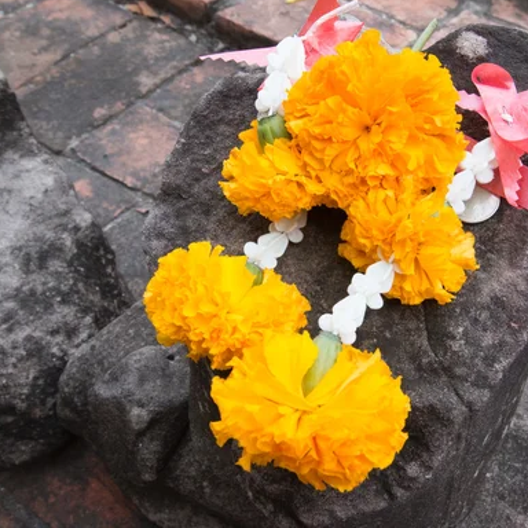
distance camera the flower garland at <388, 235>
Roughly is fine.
roughly 40cm
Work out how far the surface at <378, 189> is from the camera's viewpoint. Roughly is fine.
roughly 40cm
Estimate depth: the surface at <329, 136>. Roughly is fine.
roughly 40cm
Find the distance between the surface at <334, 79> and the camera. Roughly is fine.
roughly 40cm
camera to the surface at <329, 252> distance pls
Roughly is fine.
roughly 44cm
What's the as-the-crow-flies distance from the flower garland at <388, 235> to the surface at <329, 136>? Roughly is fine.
roughly 4cm
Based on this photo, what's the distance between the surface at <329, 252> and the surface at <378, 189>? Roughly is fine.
roughly 5cm
